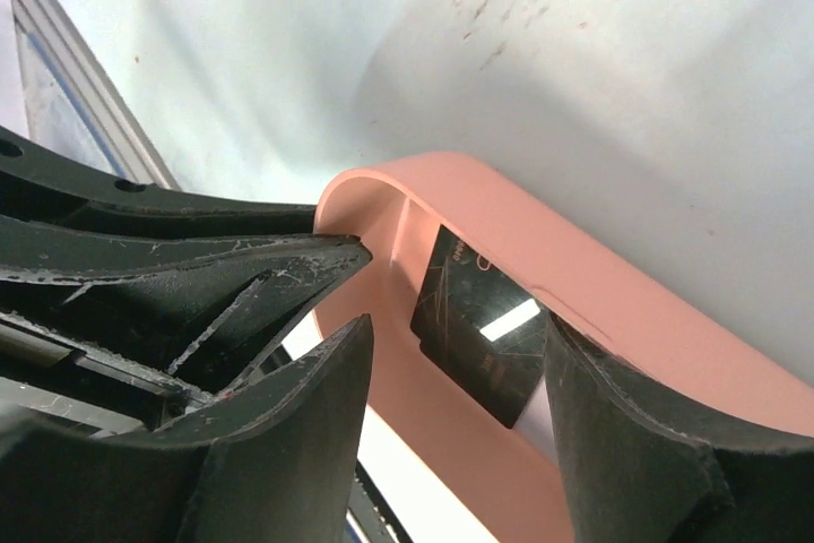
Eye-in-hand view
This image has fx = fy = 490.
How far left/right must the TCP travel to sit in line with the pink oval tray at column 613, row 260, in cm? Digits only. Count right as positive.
4.5

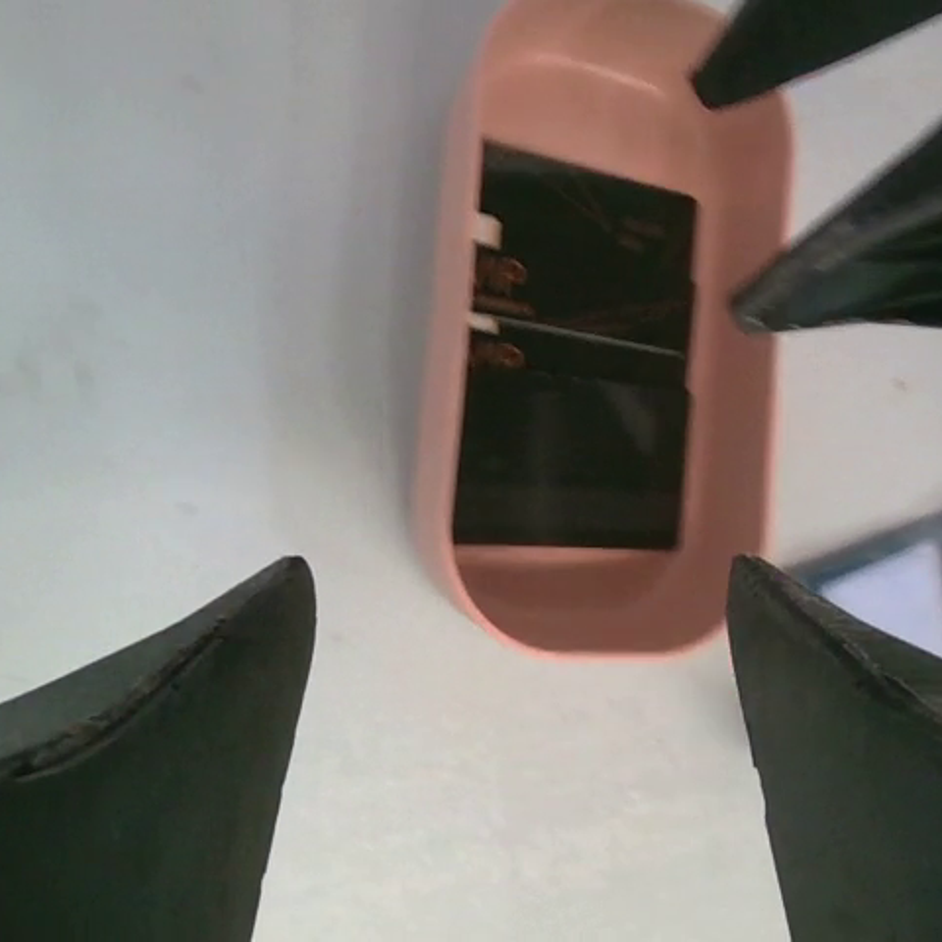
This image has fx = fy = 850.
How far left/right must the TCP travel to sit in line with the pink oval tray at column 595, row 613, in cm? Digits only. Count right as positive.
2.2

